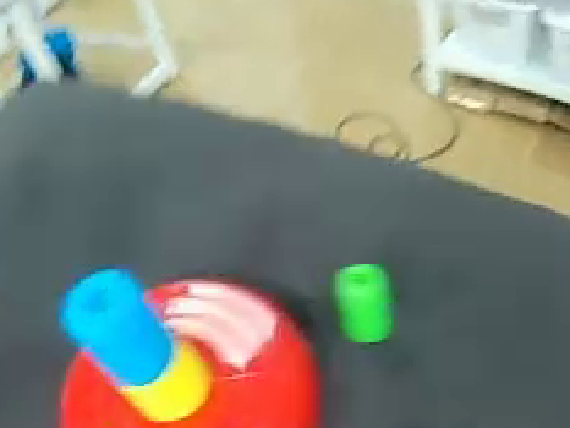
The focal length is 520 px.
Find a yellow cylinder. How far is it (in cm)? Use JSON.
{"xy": [182, 390], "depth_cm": 28.6}
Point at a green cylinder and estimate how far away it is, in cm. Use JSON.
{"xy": [360, 284], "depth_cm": 30.2}
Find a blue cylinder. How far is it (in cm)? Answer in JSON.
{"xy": [106, 314], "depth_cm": 23.6}
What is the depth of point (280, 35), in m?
2.01
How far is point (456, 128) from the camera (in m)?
1.48
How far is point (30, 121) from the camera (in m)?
0.59
